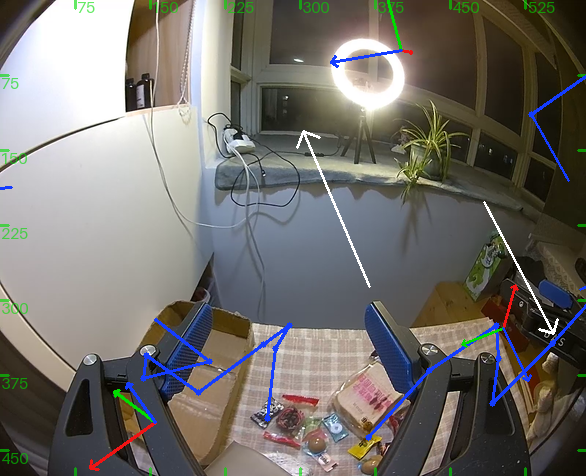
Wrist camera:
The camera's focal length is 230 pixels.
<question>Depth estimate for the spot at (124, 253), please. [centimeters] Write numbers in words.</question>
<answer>Thirty-two centimetres.</answer>
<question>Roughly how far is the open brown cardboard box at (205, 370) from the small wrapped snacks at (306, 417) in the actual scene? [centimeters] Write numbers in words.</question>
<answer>Eighteen centimetres.</answer>
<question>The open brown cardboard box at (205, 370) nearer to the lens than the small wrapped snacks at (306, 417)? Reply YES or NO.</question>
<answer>NO.</answer>
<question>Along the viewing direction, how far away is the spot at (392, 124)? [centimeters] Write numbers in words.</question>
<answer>One hundred seventeen centimetres.</answer>
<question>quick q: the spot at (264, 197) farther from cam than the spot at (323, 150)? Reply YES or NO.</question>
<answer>NO.</answer>
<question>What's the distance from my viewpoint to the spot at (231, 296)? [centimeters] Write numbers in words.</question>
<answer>Ninety-four centimetres.</answer>
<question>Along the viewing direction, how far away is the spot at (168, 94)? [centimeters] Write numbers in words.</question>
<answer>Forty-eight centimetres.</answer>
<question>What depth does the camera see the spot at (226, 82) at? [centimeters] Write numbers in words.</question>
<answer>Sixty-seven centimetres.</answer>
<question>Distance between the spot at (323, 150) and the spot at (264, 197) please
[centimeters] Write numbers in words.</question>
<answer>Thirty-seven centimetres.</answer>
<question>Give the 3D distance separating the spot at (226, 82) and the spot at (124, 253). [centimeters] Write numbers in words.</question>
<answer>Seventy-two centimetres.</answer>
